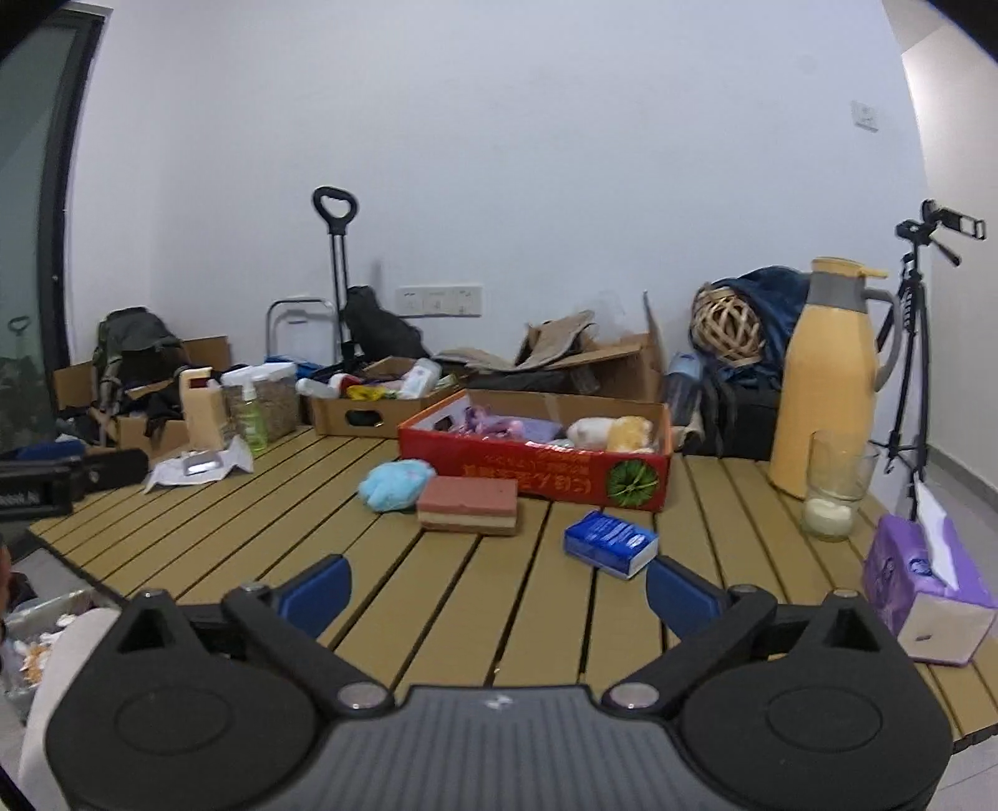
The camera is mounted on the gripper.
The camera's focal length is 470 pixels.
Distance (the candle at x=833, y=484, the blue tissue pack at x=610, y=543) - 258 mm
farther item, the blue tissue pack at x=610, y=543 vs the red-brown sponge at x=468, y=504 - the red-brown sponge
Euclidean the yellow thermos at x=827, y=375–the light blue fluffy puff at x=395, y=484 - 525 mm
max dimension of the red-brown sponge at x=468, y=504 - 102 mm
